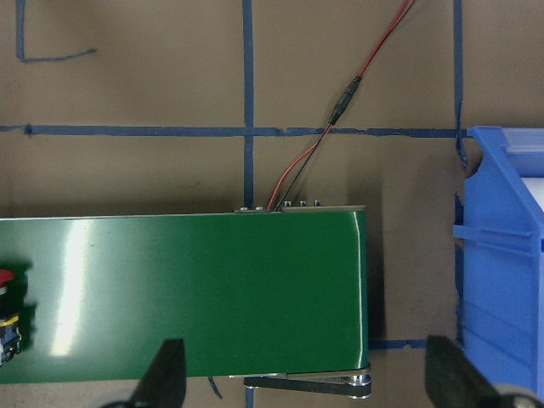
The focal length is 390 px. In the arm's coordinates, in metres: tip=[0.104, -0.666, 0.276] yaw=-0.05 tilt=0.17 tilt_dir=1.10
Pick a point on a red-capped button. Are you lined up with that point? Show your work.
Red-capped button: at (6, 275)
Where the gripper would land: (274, 279)
Gap right in the picture ~ -0.237 m
Gap up in the picture ~ 0.009 m
Picture right, in the arm's axes = (cos(yaw), sin(yaw)) = (cos(-0.05), sin(-0.05)) = (0.999, -0.050)
Picture up, in the arm's axes = (-sin(yaw), cos(yaw)) = (0.050, 0.999)
Move = gap right * picture right + gap up * picture up = -0.237 * (0.999, -0.050) + 0.009 * (0.050, 0.999) = (-0.236, 0.021) m
Target = tip + move = (0.104, -0.666) + (-0.236, 0.021) = (-0.132, -0.645) m
Length of the move = sqrt((-0.236)**2 + 0.021**2) = 0.237 m
Lined up (within 0.02 m)? 0.237 >= 0.02, so no
